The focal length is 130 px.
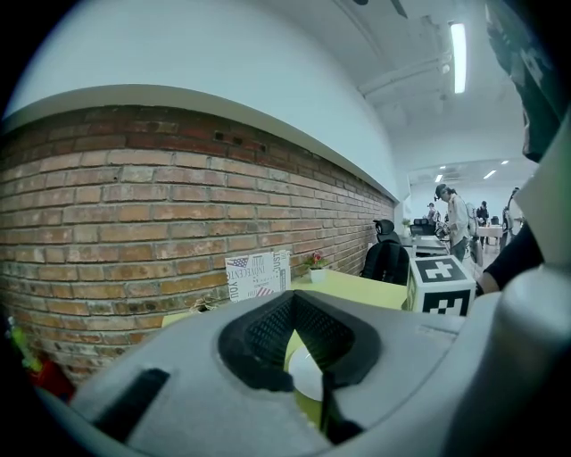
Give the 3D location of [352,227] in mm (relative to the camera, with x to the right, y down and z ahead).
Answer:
(538, 1, 1069)

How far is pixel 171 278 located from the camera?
33.2cm

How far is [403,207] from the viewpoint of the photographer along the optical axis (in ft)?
7.320

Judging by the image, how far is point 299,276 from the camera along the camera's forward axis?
673 millimetres

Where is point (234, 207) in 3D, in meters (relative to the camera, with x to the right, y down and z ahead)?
(-0.201, -0.072, 0.472)

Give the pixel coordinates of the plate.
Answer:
(309,374)

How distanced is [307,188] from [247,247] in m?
0.445

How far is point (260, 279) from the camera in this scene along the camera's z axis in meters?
0.481

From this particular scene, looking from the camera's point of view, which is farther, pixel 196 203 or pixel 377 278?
pixel 377 278

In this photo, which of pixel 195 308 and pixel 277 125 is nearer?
pixel 195 308

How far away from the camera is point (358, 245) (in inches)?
44.87

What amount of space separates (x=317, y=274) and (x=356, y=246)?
70.5cm

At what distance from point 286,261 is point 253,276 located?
14.8cm

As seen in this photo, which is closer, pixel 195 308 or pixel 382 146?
pixel 195 308

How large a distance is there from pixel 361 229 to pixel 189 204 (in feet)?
4.293

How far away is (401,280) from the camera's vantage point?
2.214ft

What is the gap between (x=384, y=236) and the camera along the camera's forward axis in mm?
1127

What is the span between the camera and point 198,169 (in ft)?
1.267
